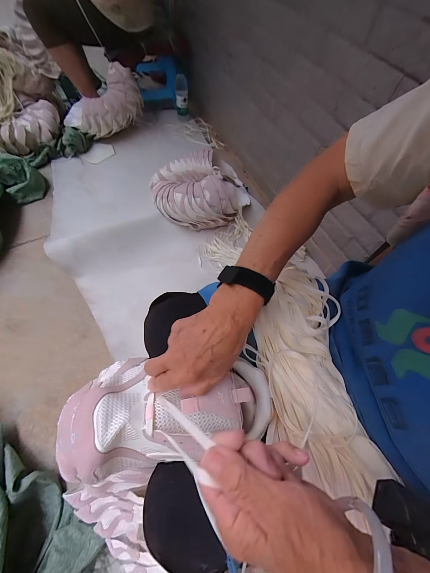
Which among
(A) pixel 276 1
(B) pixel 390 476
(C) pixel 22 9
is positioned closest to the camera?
(B) pixel 390 476

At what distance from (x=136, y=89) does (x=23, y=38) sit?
1.895ft

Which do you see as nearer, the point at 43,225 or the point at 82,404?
the point at 82,404

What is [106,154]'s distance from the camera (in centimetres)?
126.5

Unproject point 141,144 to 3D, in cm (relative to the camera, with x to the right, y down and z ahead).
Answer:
(-40.5, -78.6, 131.7)

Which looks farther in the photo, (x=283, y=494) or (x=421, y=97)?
(x=421, y=97)

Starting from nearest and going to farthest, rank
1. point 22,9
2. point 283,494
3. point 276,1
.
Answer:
point 283,494, point 276,1, point 22,9

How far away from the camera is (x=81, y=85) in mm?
1313

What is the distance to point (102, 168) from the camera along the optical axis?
125.5cm

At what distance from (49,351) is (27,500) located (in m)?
0.371

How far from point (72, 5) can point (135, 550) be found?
74.02 inches

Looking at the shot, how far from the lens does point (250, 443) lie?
18.0 cm

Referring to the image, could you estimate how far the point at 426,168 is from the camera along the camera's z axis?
0.204 metres

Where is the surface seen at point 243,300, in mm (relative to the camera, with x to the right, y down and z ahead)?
(30, 15, 252)

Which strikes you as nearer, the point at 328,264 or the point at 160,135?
the point at 328,264

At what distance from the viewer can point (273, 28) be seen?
66.1cm

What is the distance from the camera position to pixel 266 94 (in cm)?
95.0

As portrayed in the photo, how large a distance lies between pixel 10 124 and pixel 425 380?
173.2cm

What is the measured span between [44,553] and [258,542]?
0.700 meters

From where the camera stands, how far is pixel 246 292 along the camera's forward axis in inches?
10.01

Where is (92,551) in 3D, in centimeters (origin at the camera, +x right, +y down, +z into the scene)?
(-25.0, 54.3, 48.8)

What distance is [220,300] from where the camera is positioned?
0.264 metres

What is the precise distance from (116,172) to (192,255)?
30.15 inches
